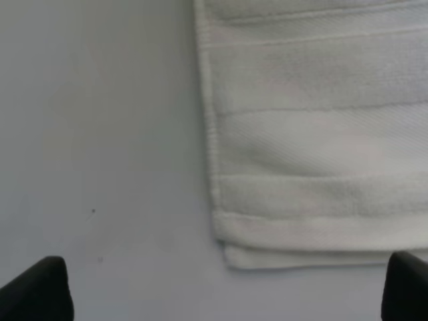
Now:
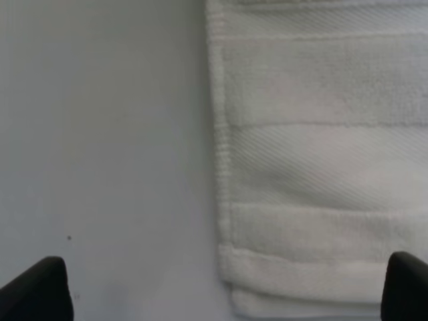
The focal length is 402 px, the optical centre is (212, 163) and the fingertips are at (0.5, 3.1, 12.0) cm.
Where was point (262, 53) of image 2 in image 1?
[240, 56]
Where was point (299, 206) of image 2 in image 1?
[272, 175]
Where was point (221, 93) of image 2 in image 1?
[209, 89]
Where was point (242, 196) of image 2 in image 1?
[228, 170]
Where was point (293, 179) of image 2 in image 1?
[267, 154]
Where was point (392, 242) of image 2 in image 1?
[347, 200]
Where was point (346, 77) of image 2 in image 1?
[306, 72]
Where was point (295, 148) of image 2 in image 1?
[268, 129]
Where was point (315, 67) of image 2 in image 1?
[281, 65]
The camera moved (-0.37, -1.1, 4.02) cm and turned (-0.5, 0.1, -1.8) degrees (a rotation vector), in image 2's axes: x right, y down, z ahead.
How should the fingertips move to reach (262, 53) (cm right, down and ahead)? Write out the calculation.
In image 1: (240, 56)
Lens distortion: small
Without the rotation = (240, 56) rotated by (0.5, -0.1, 1.8) degrees = (243, 53)
Disparity in x = 243 − 262 = -19 px
Pixels from centre = 243 − 212 = 31 px
Depth = (focal length × move right − pixels from centre × move ahead) ÷ disparity = (402 × (-0.37) − 31 × 4.02) ÷ (-19) = (-148.74 − 124.62) ÷ (-19) = -273.36 ÷ (-19) = 14.4 cm
Right of the camera = (x − centre x) × depth ÷ focal length = (262 − 212) × 14.4 ÷ 402 = 1.8 cm
Down from the camera = (y − centre y) × depth ÷ focal length = (53 − 163) × 14.4 ÷ 402 = -3.9 cm
Offset = (right, down, depth) − fingertips = (1.8, -3.9, 14.4) − (0.5, 3.1, 12.0) = (1.3, -7.0, 2.4) cm
Between the fingers? no
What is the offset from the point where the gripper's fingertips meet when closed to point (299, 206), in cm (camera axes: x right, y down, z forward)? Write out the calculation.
In image 1: (272, 175)
Lens distortion: small
Without the rotation = (272, 175) rotated by (0.5, -0.1, 1.8) degrees = (271, 173)
Disparity in y = 173 − 206 = -33 px
Pixels from centre = 173 − 163 = 10 px
Depth = (focal length × move down − pixels from centre × move ahead) ÷ disparity = (402 × (-1.1) − 10 × 4.02) ÷ (-33) = (-442.2 − 40.2) ÷ (-33) = -482.4 ÷ (-33) = 14.6 cm
Right of the camera = (x − centre x) × depth ÷ focal length = (299 − 212) × 14.6 ÷ 402 = 3.2 cm
Down from the camera = (y − centre y) × depth ÷ focal length = (206 − 163) × 14.6 ÷ 402 = 1.6 cm
Offset = (right, down, depth) − fingertips = (3.2, 1.6, 14.6) − (0.5, 3.1, 12.0) = (2.7, -1.5, 2.6) cm
Between the fingers? no
